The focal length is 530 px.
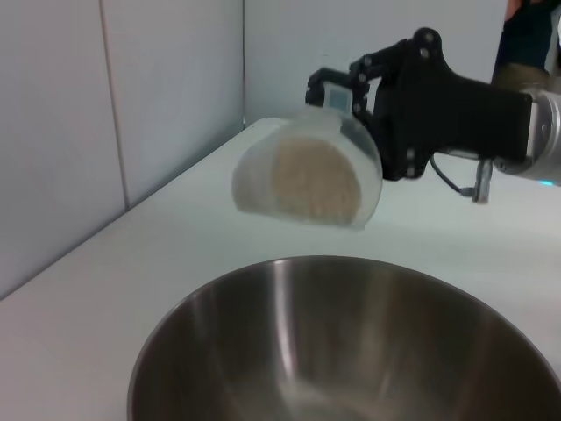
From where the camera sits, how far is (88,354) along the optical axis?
413 mm

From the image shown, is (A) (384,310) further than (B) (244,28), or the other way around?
(B) (244,28)

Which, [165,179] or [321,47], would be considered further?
[321,47]

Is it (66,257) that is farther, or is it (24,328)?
(66,257)

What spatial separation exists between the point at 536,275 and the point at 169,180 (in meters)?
0.45

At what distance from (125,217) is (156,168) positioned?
0.327 feet

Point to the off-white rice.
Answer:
(314, 181)

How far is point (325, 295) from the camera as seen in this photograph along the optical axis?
374 mm

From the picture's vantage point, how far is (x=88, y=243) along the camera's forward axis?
0.55 meters

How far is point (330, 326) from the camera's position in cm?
37.6

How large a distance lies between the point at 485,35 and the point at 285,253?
461 millimetres

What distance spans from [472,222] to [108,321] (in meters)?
0.40

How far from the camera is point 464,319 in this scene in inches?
13.10

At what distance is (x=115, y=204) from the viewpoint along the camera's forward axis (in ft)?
1.96

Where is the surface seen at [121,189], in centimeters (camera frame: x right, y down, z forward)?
(-17.3, -2.6, 60.5)

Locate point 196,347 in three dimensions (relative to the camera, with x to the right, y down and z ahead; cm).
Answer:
(-4.8, 8.3, 33.0)

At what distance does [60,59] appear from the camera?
0.48 metres

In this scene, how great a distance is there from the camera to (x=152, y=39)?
619 mm
